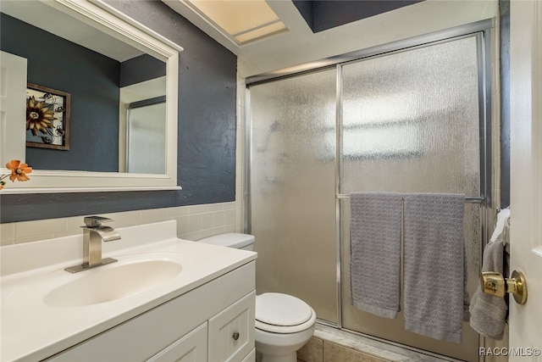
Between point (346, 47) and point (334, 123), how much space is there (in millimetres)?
527

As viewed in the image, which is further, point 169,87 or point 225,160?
point 225,160

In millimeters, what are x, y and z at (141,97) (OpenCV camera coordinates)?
(-667, -430, 1273)

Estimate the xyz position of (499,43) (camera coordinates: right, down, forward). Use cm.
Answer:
(115, -69, 125)

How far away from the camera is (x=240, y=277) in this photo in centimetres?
101

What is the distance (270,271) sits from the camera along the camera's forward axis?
1972 millimetres

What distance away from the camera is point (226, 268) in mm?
935

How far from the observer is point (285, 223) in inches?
74.9

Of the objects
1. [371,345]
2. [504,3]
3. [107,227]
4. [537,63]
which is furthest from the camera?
[371,345]

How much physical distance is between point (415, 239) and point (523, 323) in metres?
0.91

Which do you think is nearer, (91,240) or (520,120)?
(520,120)

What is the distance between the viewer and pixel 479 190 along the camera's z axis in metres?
1.32

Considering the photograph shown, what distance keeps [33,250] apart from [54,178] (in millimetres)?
264

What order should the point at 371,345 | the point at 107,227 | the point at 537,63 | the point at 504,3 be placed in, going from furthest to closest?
the point at 371,345, the point at 504,3, the point at 107,227, the point at 537,63

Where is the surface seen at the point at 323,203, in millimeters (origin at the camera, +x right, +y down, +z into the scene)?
(367, 161, 1749)

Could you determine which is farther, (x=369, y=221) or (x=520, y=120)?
(x=369, y=221)

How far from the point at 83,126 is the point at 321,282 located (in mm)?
1658

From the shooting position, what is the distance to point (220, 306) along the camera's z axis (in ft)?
2.99

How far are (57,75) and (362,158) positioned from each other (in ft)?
5.22

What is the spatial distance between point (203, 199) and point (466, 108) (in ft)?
5.34

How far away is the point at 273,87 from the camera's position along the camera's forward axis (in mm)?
1969

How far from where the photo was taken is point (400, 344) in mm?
1514

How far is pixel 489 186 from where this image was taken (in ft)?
4.25
